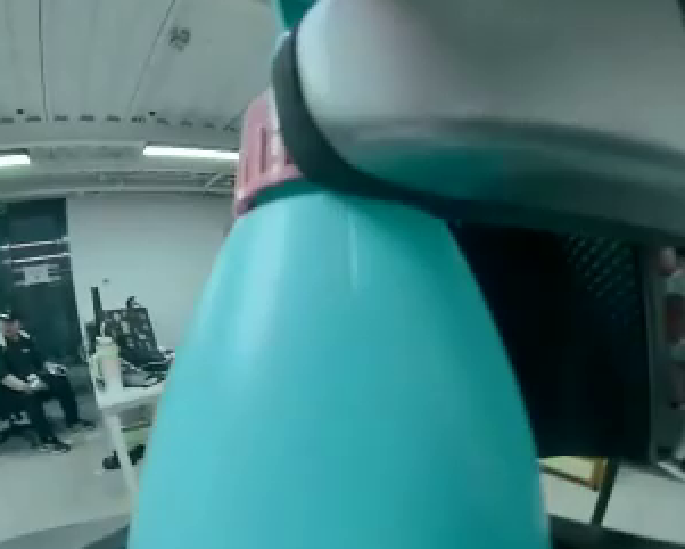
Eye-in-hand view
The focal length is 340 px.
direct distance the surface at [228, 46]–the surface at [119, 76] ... 1.0 m
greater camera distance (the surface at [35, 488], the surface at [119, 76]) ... The surface at [119, 76]
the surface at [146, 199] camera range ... 5.3 m
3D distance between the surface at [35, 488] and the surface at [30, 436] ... 1.0 m
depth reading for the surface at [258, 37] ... 2.5 m
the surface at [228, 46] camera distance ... 2.5 m
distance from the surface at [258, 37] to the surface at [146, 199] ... 3.8 m
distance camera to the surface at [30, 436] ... 2.5 m
